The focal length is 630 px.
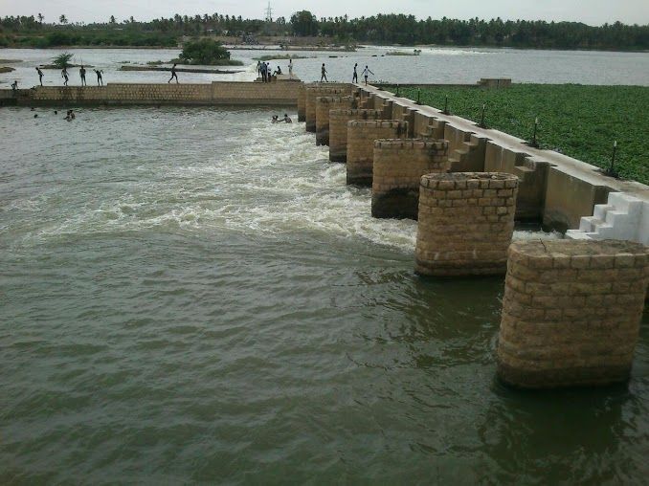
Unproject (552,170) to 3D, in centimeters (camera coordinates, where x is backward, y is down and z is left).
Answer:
(-1352, -155, -490)

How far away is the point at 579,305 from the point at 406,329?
2961 mm

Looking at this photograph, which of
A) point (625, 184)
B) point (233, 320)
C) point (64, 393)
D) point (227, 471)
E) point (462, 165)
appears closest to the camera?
point (227, 471)

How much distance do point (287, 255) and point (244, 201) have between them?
495 centimetres

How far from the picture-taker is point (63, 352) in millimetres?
9344

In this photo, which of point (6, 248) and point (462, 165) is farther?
point (462, 165)

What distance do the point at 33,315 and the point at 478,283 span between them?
25.3ft

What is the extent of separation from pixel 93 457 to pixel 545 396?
5.41 meters

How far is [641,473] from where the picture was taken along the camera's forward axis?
260 inches

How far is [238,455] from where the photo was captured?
700 cm

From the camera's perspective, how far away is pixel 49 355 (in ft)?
30.5

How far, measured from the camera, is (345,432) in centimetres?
735

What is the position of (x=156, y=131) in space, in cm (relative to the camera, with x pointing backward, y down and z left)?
(-3241, -574, 865)

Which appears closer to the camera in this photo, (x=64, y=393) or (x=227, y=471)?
(x=227, y=471)

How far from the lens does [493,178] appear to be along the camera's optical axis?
11.3 meters

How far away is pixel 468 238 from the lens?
443 inches

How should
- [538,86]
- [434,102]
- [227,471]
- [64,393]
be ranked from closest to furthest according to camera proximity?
[227,471], [64,393], [434,102], [538,86]

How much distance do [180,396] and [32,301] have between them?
4.54 m

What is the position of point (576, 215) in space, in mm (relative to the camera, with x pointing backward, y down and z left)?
(-12367, -536, -4958)

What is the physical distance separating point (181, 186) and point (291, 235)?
6601 mm

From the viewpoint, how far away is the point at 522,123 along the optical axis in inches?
887

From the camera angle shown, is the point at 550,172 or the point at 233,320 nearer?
the point at 233,320

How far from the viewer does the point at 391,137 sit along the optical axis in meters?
19.2
